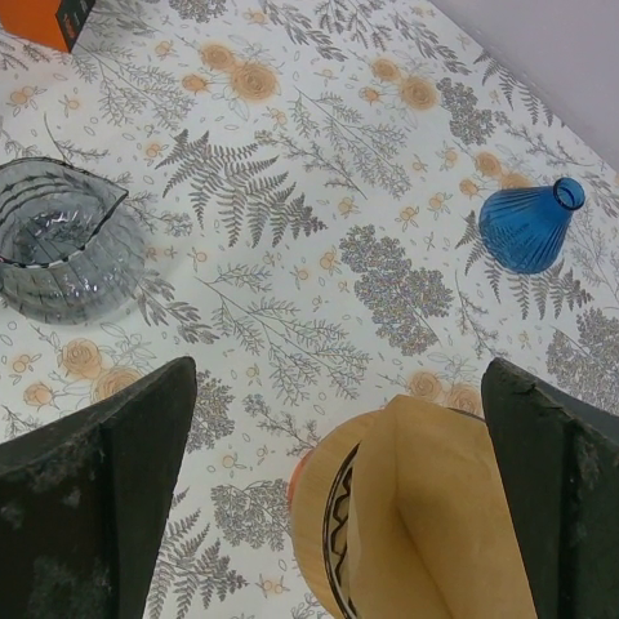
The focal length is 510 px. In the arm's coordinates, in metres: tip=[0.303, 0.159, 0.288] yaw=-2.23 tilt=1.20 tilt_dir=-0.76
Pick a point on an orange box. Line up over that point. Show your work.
Orange box: pixel (47, 22)
Going straight down, the gripper lands at: (255, 435)
Offset right in the picture ≈ -0.190 m
Offset up in the picture ≈ 0.331 m
Picture right, in the arm's axes = (cos(yaw), sin(yaw)) = (cos(-2.23), sin(-2.23)) = (-0.612, -0.790)
Picture up, in the arm's axes = (-sin(yaw), cos(yaw)) = (0.790, -0.612)
Move = offset right * picture right + offset up * picture up = -0.190 * (-0.612, -0.790) + 0.331 * (0.790, -0.612) = (0.378, -0.052) m
Goal = tip + move = (0.303, 0.159) + (0.378, -0.052) = (0.681, 0.107) m
Distance to move = sqrt(0.378^2 + (-0.052)^2) = 0.382 m
Already lined up (within 0.02 m)? 0.382 >= 0.02, so no
